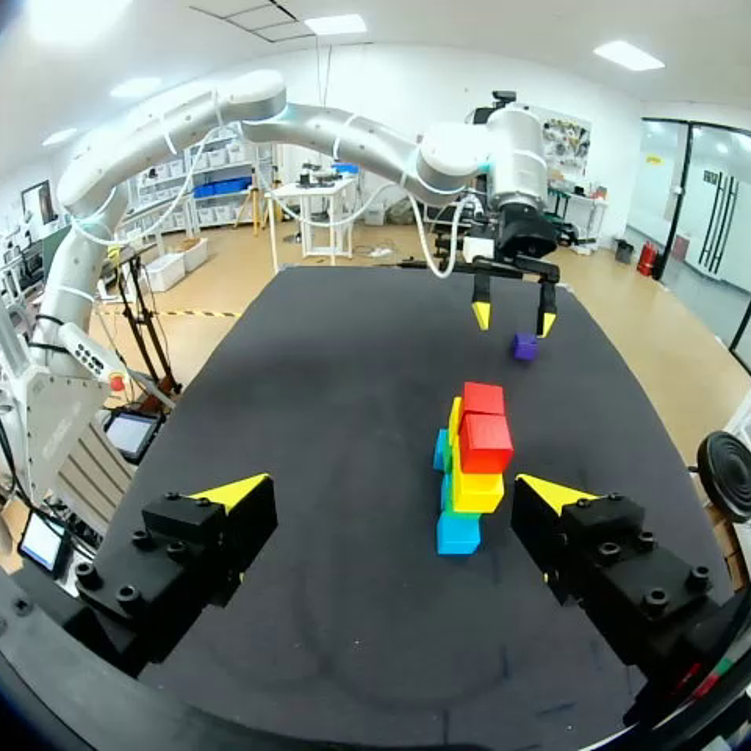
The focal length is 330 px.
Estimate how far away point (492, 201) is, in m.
0.448
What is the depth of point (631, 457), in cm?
33.1
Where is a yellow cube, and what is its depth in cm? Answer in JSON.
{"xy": [477, 493], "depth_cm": 20.8}
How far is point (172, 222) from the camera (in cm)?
368.0
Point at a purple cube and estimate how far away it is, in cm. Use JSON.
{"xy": [526, 343], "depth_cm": 46.7}
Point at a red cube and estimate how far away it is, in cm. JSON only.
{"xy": [484, 437], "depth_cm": 20.7}
